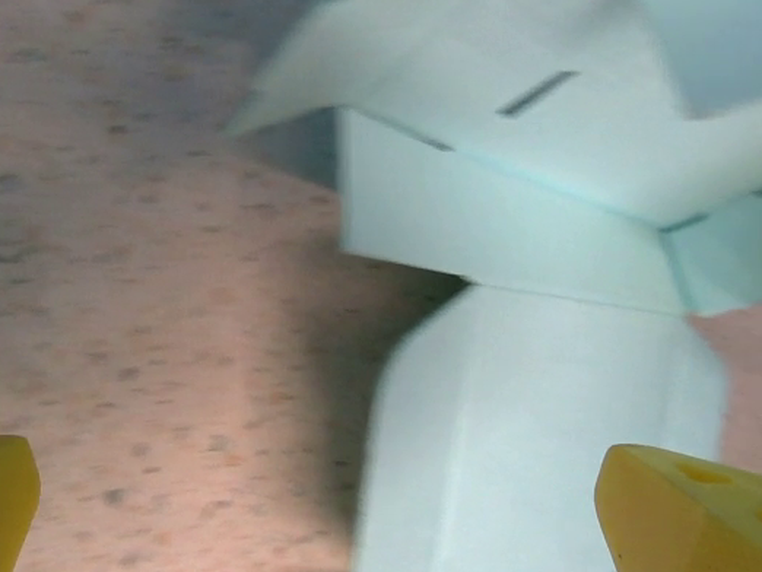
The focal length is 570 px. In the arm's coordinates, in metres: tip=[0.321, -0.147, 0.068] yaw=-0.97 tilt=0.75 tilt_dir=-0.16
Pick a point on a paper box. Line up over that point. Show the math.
Paper box: at (549, 80)
Going straight down, the gripper lands at: (193, 407)
Error right in the picture ≈ 0.070 m
Error up in the picture ≈ 0.079 m
Picture right, in the arm's axes = (cos(yaw), sin(yaw)) = (cos(-0.97), sin(-0.97)) = (0.565, -0.825)
Picture up, in the arm's axes = (-sin(yaw), cos(yaw)) = (0.825, 0.565)
Move = error right × picture right + error up × picture up = 0.070 × (0.565, -0.825) + 0.079 × (0.825, 0.565) = (0.105, -0.013) m
Target = tip + move = (0.321, -0.147) + (0.105, -0.013) = (0.426, -0.160) m
Length of the move = √(0.105² + (-0.013)²) = 0.106 m
Lined up to begin with (within 0.02 m)? 0.106 ≥ 0.02, so no
